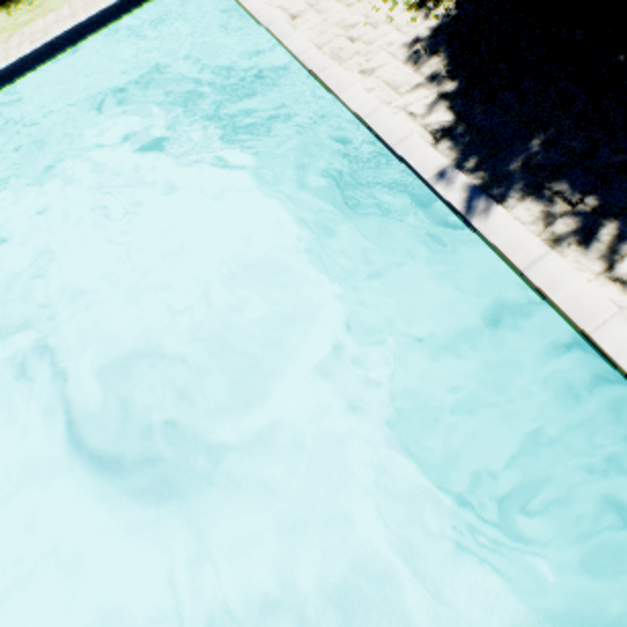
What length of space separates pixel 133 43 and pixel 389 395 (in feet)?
41.3

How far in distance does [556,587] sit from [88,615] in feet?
17.4

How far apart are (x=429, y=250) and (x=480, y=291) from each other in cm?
142

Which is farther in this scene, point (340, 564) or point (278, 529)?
point (278, 529)

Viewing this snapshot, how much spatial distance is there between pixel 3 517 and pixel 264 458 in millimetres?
4147

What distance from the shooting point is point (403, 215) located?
399 inches

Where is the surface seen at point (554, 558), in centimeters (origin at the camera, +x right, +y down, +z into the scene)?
(220, 215, 618)

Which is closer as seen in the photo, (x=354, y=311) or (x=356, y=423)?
(x=356, y=423)

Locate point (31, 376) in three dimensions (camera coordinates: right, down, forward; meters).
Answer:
(-4.73, 0.93, 12.33)

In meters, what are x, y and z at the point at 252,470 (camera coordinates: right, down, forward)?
(-0.68, 1.80, 8.58)

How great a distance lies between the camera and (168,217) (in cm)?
1375

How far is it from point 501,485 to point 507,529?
1.43 feet

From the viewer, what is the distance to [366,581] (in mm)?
7005

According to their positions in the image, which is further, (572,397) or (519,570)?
(572,397)

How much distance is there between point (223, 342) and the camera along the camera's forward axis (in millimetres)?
10372

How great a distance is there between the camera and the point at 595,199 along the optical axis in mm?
5390

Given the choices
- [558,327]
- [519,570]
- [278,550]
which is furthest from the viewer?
[278,550]

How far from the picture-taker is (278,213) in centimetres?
1188

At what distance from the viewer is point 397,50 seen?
27.5ft

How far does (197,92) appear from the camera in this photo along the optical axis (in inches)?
694

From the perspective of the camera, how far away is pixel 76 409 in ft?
36.4

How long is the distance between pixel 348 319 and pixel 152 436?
10.3ft

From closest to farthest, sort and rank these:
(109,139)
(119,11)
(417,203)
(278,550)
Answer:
(278,550) → (417,203) → (119,11) → (109,139)
